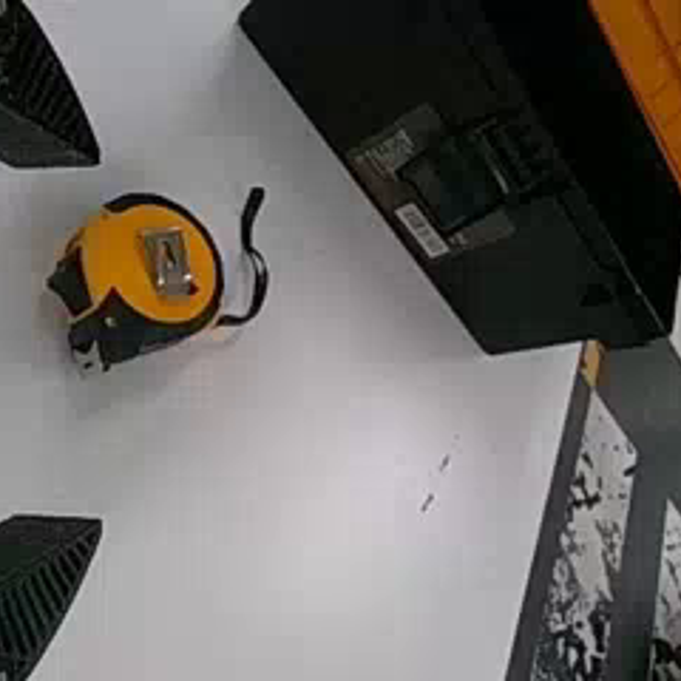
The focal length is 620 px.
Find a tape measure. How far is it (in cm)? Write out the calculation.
Location: (137, 282)
Edge pixels: (140, 194), (188, 337)
Span in the image = sqrt((188 - 140)^2 + (337 - 194)^2) = 151 px
Actual span ≈ 7.2 cm
Depth = focal length * actual span / span in the image = 620 * 7.2 / 151 = 29.6 cm
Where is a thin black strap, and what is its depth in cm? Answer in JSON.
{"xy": [228, 319], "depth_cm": 33.4}
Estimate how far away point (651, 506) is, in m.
2.53
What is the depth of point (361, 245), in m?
0.45
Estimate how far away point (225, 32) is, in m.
0.40
